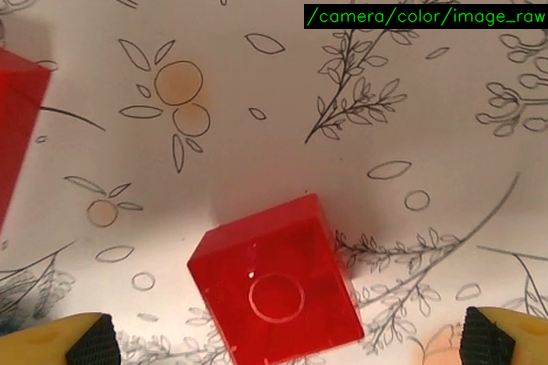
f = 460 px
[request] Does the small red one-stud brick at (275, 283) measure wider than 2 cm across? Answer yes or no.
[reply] yes
